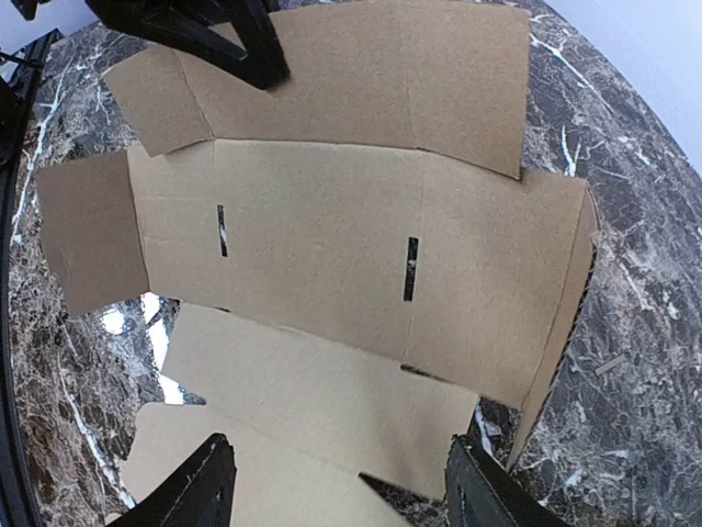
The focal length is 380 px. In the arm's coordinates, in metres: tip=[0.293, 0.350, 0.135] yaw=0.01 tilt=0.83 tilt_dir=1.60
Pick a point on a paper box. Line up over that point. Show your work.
Paper box: pixel (347, 225)
Going straight down, the gripper lands at: (345, 433)
Error right in the image ≈ 0.002 m
Error up in the image ≈ 0.089 m
Image right, in the arm's axes = (cos(yaw), sin(yaw)) = (cos(0.01), sin(0.01)) = (1.000, 0.010)
Image up, in the arm's axes = (-sin(yaw), cos(yaw)) = (-0.010, 1.000)
Move = error right × image right + error up × image up = 0.002 × (1.000, 0.010) + 0.089 × (-0.010, 1.000) = (0.001, 0.089) m
Target = tip + move = (0.293, 0.350) + (0.001, 0.089) = (0.294, 0.439) m
Distance to move = √(0.001² + 0.089²) = 0.089 m
Lined up before the move (within 0.02 m)? 0.089 ≥ 0.02, so no
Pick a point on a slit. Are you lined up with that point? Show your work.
Slit: pixel (412, 246)
Going straight down, the gripper lands at: (345, 433)
Error right in the image ≈ 0.029 m
Error up in the image ≈ 0.077 m
Image right, in the arm's axes = (cos(yaw), sin(yaw)) = (cos(0.01), sin(0.01)) = (1.000, 0.010)
Image up, in the arm's axes = (-sin(yaw), cos(yaw)) = (-0.010, 1.000)
Move = error right × image right + error up × image up = 0.029 × (1.000, 0.010) + 0.077 × (-0.010, 1.000) = (0.028, 0.077) m
Target = tip + move = (0.293, 0.350) + (0.028, 0.077) = (0.321, 0.427) m
Distance to move = √(0.028² + 0.077²) = 0.082 m
Lined up (within 0.02 m)? 0.082 ≥ 0.02, so no
